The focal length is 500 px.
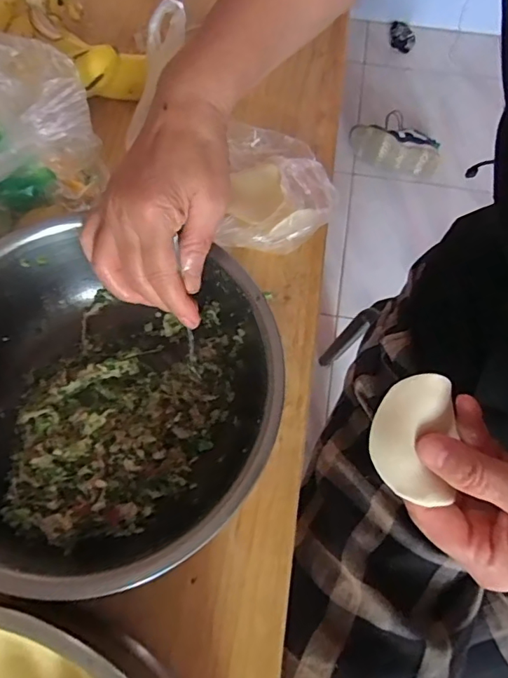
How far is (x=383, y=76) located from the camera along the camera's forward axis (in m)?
1.36

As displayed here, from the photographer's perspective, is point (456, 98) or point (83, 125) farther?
point (456, 98)

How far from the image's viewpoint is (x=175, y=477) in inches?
13.83

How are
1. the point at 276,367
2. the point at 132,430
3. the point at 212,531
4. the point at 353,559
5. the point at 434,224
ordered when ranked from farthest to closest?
1. the point at 434,224
2. the point at 353,559
3. the point at 132,430
4. the point at 276,367
5. the point at 212,531

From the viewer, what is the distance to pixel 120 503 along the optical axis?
33.4cm

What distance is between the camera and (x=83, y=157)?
39.3 cm

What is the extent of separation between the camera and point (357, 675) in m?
0.36

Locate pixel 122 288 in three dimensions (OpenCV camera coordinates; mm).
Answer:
(-82, -32, 316)

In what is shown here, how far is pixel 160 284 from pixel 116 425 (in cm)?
10.8

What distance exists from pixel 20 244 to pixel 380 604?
35.5 centimetres

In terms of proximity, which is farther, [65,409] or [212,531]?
[65,409]

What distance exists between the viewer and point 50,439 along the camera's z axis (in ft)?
1.08

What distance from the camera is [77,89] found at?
0.37 metres

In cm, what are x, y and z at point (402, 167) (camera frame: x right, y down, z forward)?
(37.9, -43.8, 122.7)

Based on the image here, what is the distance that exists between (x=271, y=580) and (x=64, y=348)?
0.729 feet

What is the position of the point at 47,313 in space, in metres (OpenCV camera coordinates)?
(-0.156, -0.021, 0.386)

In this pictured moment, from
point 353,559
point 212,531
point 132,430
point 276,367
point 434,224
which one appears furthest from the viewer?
point 434,224

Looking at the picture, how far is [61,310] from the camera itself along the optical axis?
1.271 feet

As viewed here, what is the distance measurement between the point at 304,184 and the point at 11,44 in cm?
24.9

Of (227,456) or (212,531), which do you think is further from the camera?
(227,456)

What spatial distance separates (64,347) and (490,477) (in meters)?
0.30

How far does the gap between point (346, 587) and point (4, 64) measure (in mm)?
474

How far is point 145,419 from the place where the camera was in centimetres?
35.6
